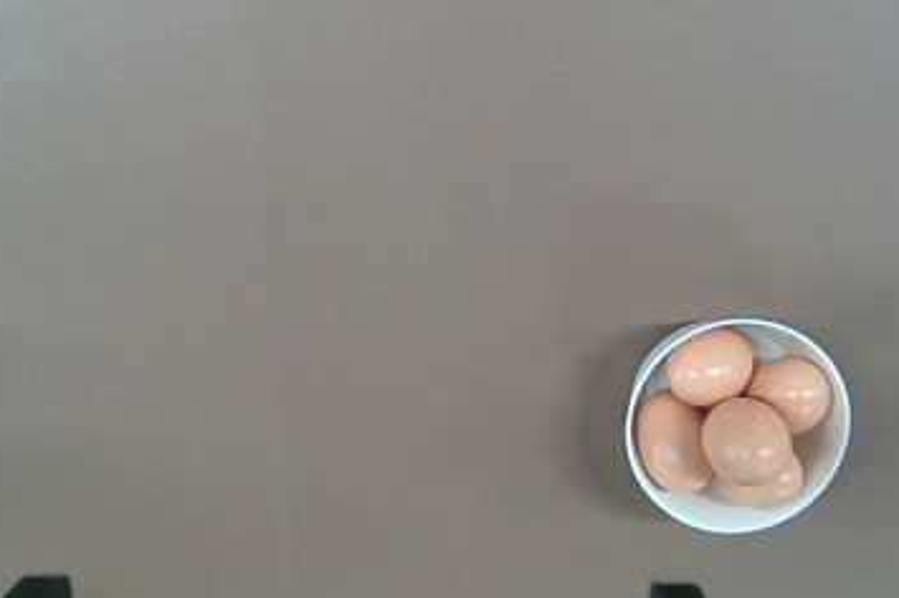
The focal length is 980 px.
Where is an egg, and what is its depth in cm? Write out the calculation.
Pixel: (667, 421)
Endpoints: (662, 394), (681, 491)
Size in pixels = sqrt((681 - 662)**2 + (491 - 394)**2) = 99 px
Actual size ~ 5.1 cm
Depth = focal length * actual size / size in pixels = 980 * 5.1 / 99 = 50.5 cm
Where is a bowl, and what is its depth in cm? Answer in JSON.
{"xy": [824, 444], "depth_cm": 52.2}
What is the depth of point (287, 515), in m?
0.57
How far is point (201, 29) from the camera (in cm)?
52.4
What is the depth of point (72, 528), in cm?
57.2
